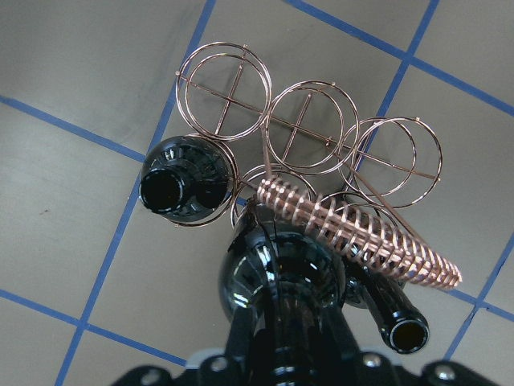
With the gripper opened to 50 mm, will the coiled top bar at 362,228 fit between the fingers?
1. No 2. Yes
2
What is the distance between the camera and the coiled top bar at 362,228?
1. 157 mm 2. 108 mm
1
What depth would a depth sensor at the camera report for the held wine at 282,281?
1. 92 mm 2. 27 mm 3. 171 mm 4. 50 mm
3
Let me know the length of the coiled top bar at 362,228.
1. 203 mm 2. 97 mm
2
